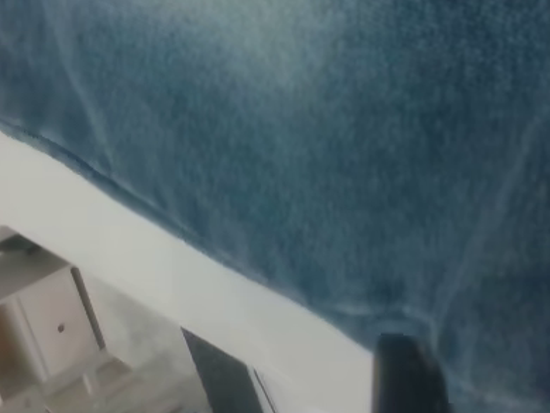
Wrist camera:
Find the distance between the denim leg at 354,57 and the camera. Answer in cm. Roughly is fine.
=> 15
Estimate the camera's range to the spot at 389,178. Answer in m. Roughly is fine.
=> 0.16
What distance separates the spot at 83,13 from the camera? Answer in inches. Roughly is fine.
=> 10
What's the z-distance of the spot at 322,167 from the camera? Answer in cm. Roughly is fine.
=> 17
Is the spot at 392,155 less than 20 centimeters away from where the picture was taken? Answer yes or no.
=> Yes
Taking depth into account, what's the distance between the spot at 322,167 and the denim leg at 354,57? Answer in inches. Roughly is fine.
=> 1
